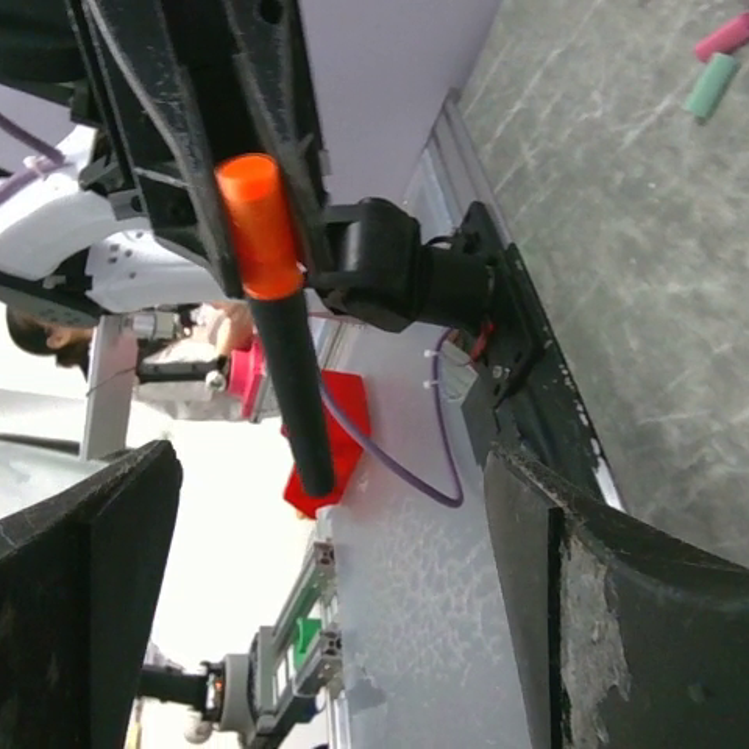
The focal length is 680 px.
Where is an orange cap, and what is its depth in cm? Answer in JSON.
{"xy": [255, 227], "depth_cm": 17.2}
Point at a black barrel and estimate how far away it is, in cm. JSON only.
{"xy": [297, 398], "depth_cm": 19.9}
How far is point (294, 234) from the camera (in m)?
0.177
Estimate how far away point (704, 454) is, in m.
0.325
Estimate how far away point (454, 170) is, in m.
0.692
